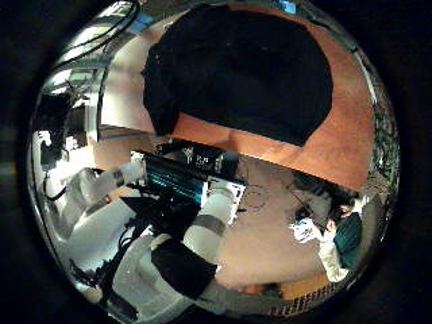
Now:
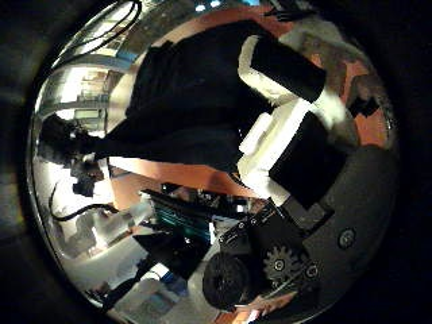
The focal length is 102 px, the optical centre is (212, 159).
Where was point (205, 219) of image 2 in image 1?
[200, 180]
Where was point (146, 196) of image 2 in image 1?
[138, 155]
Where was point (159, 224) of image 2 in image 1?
[149, 187]
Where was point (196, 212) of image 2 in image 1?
[191, 173]
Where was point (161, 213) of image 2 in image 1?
[152, 175]
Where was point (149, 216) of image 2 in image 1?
[139, 177]
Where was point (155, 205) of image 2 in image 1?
[147, 166]
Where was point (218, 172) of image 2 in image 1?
[228, 129]
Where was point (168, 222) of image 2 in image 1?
[158, 183]
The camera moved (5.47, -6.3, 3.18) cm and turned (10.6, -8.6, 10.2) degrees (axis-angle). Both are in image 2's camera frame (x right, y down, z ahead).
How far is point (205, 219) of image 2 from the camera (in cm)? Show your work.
In image 1: (200, 180)
Lens distortion: too large to triangulate
Depth by eye ≈ 32.2 cm
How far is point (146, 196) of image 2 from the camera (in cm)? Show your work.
In image 1: (138, 155)
Lens distortion: too large to triangulate
Depth by eye ≈ 46.1 cm
